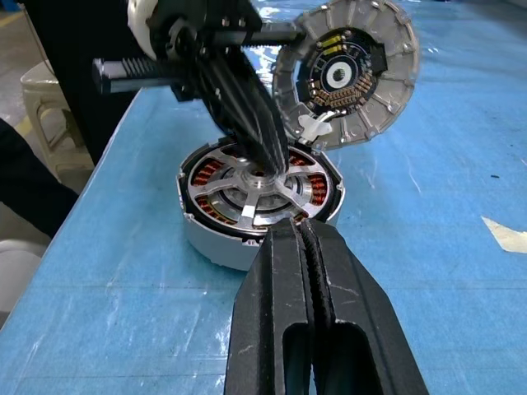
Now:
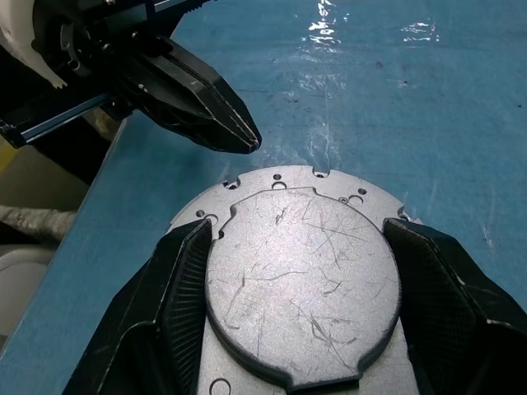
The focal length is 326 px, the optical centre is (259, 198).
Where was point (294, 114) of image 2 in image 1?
hidden
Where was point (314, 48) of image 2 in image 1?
hidden
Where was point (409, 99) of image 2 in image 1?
hidden
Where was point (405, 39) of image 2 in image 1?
hidden
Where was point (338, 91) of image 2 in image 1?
hidden
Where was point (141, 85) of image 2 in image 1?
moved
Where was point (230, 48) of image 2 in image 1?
hidden
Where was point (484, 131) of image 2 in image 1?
hidden
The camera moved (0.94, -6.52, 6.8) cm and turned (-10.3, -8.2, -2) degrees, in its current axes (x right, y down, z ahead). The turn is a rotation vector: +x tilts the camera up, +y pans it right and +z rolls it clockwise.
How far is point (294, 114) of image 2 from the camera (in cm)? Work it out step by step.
Match in image 1: hidden, so can't triangulate
Depth by eye ≈ 21.4 cm
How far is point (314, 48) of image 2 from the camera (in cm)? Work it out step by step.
Match in image 1: hidden, so can't triangulate
Depth by eye ≈ 25.9 cm
